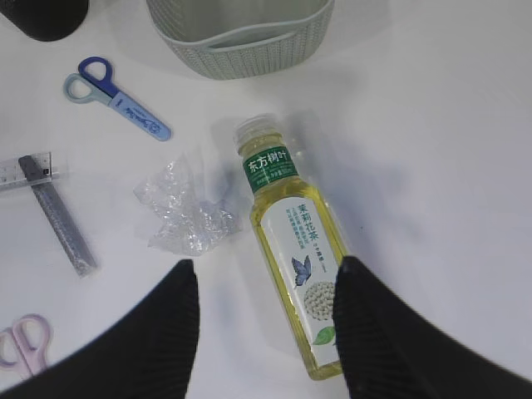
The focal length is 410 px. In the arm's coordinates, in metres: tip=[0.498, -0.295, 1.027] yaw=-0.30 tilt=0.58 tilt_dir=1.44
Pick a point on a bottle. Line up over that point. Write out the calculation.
Bottle: at (298, 236)
Spot straight below the gripper: (285, 254)
Gap right in the image ≈ 0.010 m
Gap up in the image ≈ 0.012 m
Image right, in the arm's axes = (cos(yaw), sin(yaw)) = (cos(-0.30), sin(-0.30)) = (0.955, -0.296)
Image up, in the arm's axes = (-sin(yaw), cos(yaw)) = (0.296, 0.955)
Move = gap right × image right + gap up × image up = 0.010 × (0.955, -0.296) + 0.012 × (0.296, 0.955) = (0.013, 0.009) m
New position = tip + move = (0.498, -0.295) + (0.013, 0.009) = (0.511, -0.286) m
Distance to move = √(0.013² + 0.009²) = 0.016 m
Lined up already (within 0.02 m)? 0.016 < 0.02, so yes
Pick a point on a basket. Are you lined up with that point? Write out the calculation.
Basket: at (226, 39)
Spot straight below the gripper: (285, 254)
Gap right in the image ≈ -0.040 m
Gap up in the image ≈ 0.157 m
Image right, in the arm's axes = (cos(yaw), sin(yaw)) = (cos(-0.30), sin(-0.30)) = (0.955, -0.296)
Image up, in the arm's axes = (-sin(yaw), cos(yaw)) = (0.296, 0.955)
Move = gap right × image right + gap up × image up = -0.040 × (0.955, -0.296) + 0.157 × (0.296, 0.955) = (0.008, 0.162) m
New position = tip + move = (0.498, -0.295) + (0.008, 0.162) = (0.506, -0.133) m
Distance to move = √(0.008² + 0.162²) = 0.162 m
Lined up (within 0.02 m)? 0.162 ≥ 0.02, so no
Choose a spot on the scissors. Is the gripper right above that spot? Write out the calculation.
Scissors: at (104, 91)
Spot straight below the gripper: (285, 254)
Gap right in the image ≈ -0.178 m
Gap up in the image ≈ 0.156 m
Image right, in the arm's axes = (cos(yaw), sin(yaw)) = (cos(-0.30), sin(-0.30)) = (0.955, -0.296)
Image up, in the arm's axes = (-sin(yaw), cos(yaw)) = (0.296, 0.955)
Move = gap right × image right + gap up × image up = -0.178 × (0.955, -0.296) + 0.156 × (0.296, 0.955) = (-0.124, 0.202) m
New position = tip + move = (0.498, -0.295) + (-0.124, 0.202) = (0.374, -0.093) m
Distance to move = √((-0.124)² + 0.202²) = 0.237 m
Lined up (within 0.02 m)? 0.237 ≥ 0.02, so no
